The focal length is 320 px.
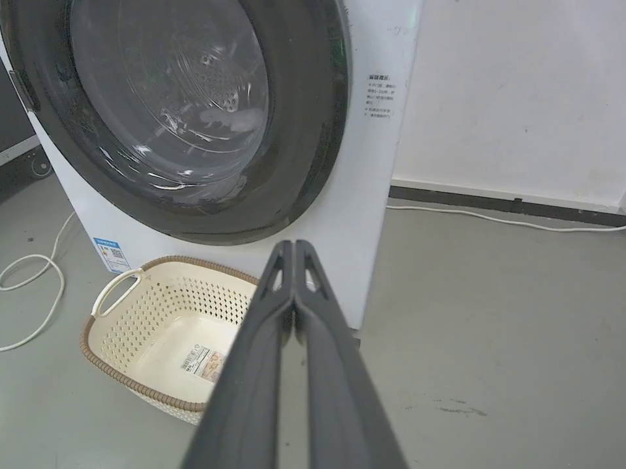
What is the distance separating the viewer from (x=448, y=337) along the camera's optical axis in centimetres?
67.1

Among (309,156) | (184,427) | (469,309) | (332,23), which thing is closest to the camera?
(332,23)

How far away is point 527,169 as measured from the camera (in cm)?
90.6

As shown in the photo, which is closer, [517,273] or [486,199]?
[517,273]

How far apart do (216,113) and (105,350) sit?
1.420 feet

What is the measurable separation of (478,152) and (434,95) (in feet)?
0.67

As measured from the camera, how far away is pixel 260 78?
15.44 inches

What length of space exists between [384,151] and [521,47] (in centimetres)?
61.2

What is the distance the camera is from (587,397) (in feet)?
1.91

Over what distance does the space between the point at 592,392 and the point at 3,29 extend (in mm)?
1090

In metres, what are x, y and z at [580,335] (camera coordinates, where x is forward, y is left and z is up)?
(0.679, -0.542, -0.207)

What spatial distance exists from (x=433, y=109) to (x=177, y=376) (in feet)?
2.86

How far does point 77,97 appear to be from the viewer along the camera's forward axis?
44.1 cm

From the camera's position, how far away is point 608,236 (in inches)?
36.03

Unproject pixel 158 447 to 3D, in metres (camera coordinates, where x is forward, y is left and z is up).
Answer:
(0.489, 0.249, -0.344)

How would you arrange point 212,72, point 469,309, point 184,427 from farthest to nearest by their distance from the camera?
1. point 469,309
2. point 184,427
3. point 212,72

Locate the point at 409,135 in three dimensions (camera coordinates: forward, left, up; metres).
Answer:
(0.914, -0.267, 0.279)

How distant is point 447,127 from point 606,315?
0.56 meters

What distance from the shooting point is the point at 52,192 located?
1078 millimetres

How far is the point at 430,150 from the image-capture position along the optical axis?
0.93 metres

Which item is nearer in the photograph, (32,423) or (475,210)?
(32,423)

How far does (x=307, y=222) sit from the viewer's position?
0.49 meters

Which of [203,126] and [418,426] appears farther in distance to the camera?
[418,426]
